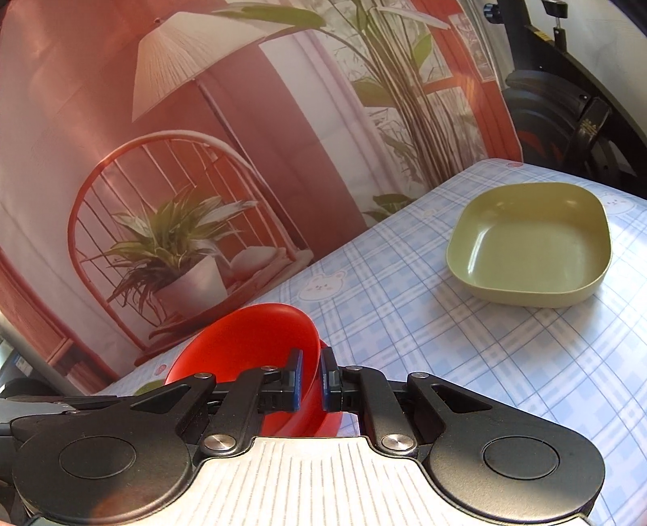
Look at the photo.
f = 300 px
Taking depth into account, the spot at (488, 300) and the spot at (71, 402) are 29.6 centimetres apart.
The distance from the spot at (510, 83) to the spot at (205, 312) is 83.4 centimetres.
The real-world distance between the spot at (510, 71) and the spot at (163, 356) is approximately 92.2 centimetres.
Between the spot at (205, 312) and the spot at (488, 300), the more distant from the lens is the spot at (205, 312).
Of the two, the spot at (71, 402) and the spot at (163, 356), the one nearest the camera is the spot at (71, 402).
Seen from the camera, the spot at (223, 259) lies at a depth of 51.9 centimetres.
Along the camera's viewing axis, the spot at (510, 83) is 45.7 centimetres out.
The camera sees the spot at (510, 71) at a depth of 43.7 centimetres.
